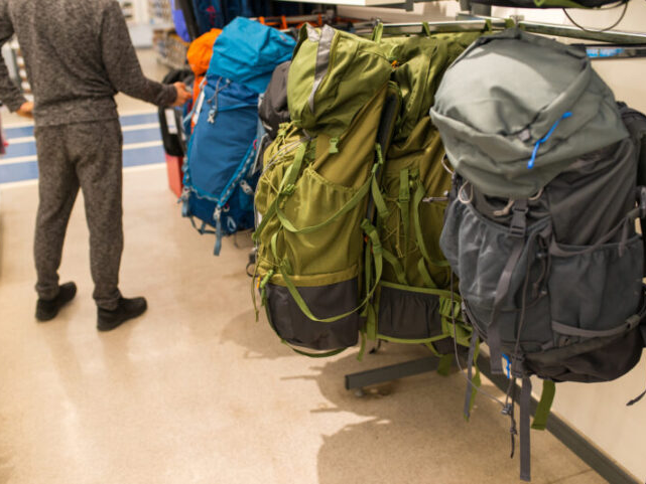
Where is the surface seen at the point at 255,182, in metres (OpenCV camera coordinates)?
(-0.31, -0.27, 2.78)

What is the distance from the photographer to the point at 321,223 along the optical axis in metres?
1.80

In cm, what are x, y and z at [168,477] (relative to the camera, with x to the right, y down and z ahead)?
(-55, 84, 217)

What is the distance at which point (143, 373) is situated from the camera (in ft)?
8.97

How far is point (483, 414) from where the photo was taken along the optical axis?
244cm

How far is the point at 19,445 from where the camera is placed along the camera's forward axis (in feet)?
7.64

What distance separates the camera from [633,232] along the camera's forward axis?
1.38 meters

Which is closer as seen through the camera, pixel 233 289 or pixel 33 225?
pixel 233 289

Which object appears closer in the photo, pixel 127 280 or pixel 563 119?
pixel 563 119

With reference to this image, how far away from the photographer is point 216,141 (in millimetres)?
2661

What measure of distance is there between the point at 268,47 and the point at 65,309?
182 cm

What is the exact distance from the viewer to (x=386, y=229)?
1.90 m

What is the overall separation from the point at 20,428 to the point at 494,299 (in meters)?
1.98

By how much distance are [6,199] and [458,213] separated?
4398mm

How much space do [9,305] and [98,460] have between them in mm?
1448

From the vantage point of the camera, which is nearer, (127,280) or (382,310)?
(382,310)

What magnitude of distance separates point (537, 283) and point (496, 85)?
0.45 m

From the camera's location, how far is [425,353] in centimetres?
282

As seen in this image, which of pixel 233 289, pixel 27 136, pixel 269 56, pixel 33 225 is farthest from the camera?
pixel 27 136

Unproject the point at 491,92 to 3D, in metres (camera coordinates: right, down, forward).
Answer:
(0.35, -0.32, 1.30)

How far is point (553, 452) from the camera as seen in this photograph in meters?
2.26

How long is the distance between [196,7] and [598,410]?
2916 millimetres

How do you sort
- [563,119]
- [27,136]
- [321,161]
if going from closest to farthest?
1. [563,119]
2. [321,161]
3. [27,136]
